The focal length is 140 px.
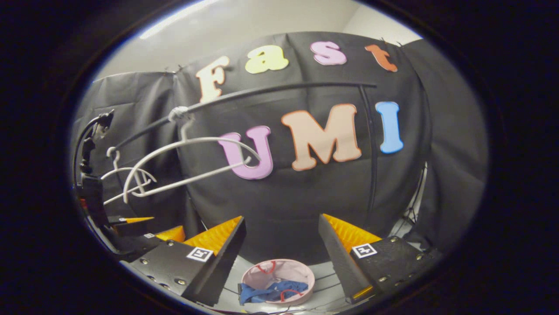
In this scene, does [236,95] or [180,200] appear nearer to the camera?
[236,95]

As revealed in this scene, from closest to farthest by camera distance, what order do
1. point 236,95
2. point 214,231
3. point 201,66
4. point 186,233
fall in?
point 214,231 < point 236,95 < point 201,66 < point 186,233

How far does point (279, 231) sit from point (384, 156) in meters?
0.754

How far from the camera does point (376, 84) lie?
50.1cm

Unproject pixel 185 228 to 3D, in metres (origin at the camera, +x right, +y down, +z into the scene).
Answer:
(-0.674, 0.543, 0.715)

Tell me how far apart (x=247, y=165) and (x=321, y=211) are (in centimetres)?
47.8

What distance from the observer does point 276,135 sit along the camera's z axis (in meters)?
0.644

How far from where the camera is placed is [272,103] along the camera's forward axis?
2.013ft

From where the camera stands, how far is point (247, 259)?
0.854 metres

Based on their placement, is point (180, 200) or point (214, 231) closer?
point (214, 231)

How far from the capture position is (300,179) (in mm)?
676

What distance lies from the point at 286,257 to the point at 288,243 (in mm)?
213

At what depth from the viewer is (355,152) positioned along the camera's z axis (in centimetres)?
59.8

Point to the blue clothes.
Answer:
(266,292)

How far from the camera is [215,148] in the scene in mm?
714

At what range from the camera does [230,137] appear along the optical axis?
26.88 inches

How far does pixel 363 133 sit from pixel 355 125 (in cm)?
5.6

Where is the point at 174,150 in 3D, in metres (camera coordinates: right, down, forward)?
(-0.682, -0.079, 0.715)

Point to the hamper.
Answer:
[284,270]

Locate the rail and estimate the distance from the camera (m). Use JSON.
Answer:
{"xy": [279, 88], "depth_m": 0.270}
